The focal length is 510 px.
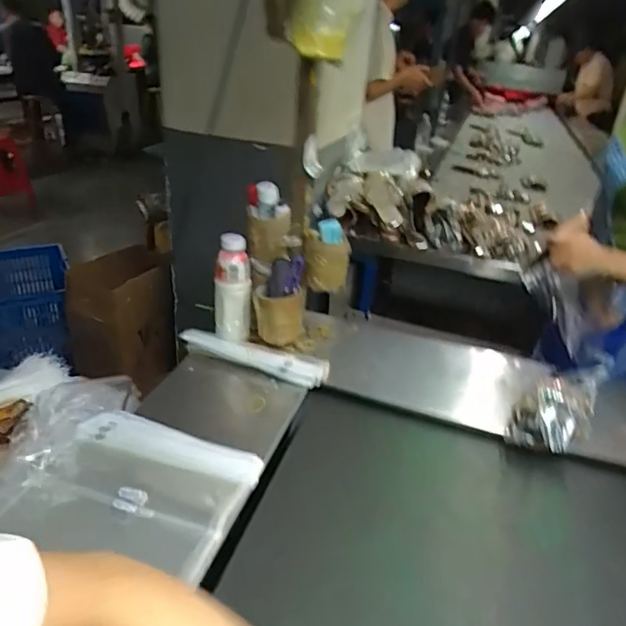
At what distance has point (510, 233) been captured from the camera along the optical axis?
64.59 inches

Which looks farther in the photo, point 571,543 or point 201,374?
point 201,374

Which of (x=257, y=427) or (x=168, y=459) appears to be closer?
(x=168, y=459)

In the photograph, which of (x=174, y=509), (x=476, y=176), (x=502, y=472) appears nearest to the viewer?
(x=174, y=509)

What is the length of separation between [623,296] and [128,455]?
0.988 meters

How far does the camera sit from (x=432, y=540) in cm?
79.6

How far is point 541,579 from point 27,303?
1.802 metres

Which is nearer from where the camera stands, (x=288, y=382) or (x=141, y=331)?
(x=288, y=382)

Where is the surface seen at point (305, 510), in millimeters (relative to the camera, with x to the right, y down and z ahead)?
(-13, 313, 807)

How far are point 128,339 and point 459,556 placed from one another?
146.2cm

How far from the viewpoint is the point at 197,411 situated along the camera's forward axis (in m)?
0.911

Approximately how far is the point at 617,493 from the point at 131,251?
5.782 ft

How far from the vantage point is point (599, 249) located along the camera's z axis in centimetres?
102.4

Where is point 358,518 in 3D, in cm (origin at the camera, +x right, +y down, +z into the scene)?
(7.2, 32.6, 80.9)

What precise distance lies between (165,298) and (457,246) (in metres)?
1.036

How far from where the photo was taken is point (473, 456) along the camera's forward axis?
32.62 inches

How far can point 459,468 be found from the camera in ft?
2.696

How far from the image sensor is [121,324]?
6.116 feet

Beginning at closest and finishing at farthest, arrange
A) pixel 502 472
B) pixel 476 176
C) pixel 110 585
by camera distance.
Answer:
pixel 110 585, pixel 502 472, pixel 476 176

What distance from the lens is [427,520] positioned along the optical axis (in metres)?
0.804

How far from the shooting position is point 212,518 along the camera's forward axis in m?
0.615

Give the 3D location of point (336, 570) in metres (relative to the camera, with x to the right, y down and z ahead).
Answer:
(0.037, 0.398, 0.785)

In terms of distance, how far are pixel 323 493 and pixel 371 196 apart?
3.508 feet
